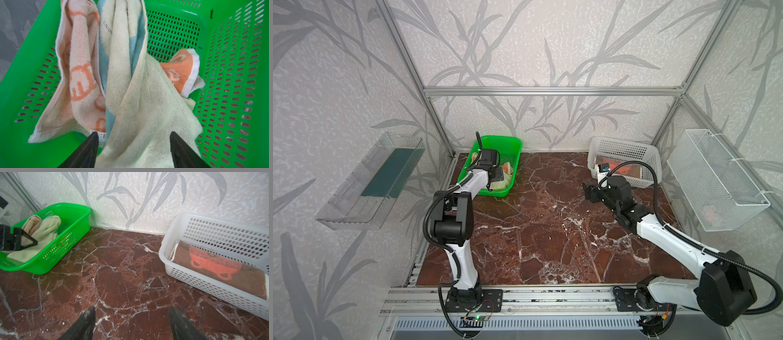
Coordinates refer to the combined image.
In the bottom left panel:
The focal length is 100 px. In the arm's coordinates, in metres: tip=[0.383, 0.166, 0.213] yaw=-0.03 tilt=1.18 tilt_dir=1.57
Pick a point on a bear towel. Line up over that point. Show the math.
Bear towel: pixel (211, 265)
Where the gripper would land: (136, 331)
Error right in the image ≈ 0.266 m
Error up in the image ≈ 0.164 m
Image right, in the arm's axes = (cos(yaw), sin(yaw)) = (cos(-0.03), sin(-0.03)) = (1.000, -0.030)
Image up, in the arm's axes = (-sin(yaw), cos(yaw)) = (0.030, 1.000)
Move = error right × image right + error up × image up = 0.266 × (1.000, -0.030) + 0.164 × (0.030, 1.000) = (0.271, 0.156) m
Target = tip + move = (0.383, 0.166) + (0.271, 0.156) = (0.654, 0.322) m
Distance to move = √(0.271² + 0.156²) = 0.313 m
Already lined up (within 0.02 m)? 0.313 ≥ 0.02, so no
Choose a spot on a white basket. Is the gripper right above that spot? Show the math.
White basket: pixel (218, 230)
Where the gripper would land: (136, 331)
Error right in the image ≈ 0.320 m
Error up in the image ≈ 0.271 m
Image right, in the arm's axes = (cos(yaw), sin(yaw)) = (cos(-0.03), sin(-0.03)) = (1.000, -0.030)
Image up, in the arm's axes = (-sin(yaw), cos(yaw)) = (0.030, 1.000)
Move = error right × image right + error up × image up = 0.320 × (1.000, -0.030) + 0.271 × (0.030, 1.000) = (0.328, 0.261) m
Target = tip + move = (0.383, 0.166) + (0.328, 0.261) = (0.711, 0.427) m
Distance to move = √(0.328² + 0.261²) = 0.419 m
Lined up (within 0.02 m)? 0.419 ≥ 0.02, so no
